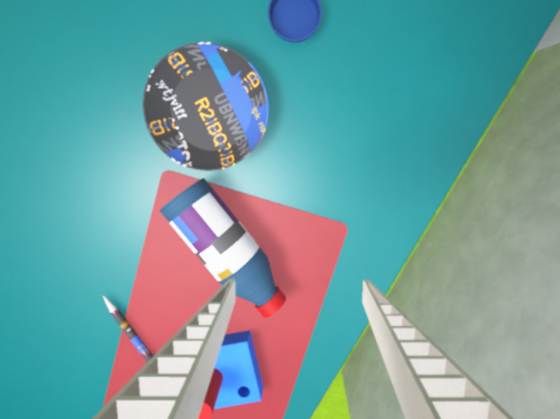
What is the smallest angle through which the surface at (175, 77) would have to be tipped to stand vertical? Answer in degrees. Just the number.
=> 45
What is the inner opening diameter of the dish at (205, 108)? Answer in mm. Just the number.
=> 116
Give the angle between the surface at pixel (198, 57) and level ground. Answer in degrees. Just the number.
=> 48
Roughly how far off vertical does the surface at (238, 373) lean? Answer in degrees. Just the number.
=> 90
